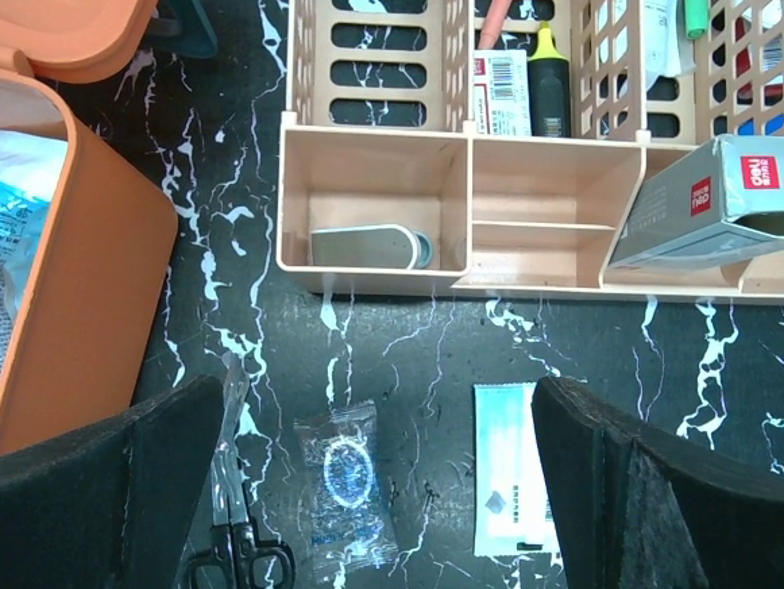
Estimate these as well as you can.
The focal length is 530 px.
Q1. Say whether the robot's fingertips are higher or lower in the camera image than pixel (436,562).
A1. The robot's fingertips are higher in the camera image.

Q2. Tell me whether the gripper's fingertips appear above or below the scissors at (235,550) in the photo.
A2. The gripper's fingertips appear above the scissors at (235,550) in the photo.

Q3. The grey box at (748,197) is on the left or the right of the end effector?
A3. Right.

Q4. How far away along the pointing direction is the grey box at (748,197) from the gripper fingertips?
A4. 6.8 cm or so.

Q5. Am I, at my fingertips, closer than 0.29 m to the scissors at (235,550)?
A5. Yes.

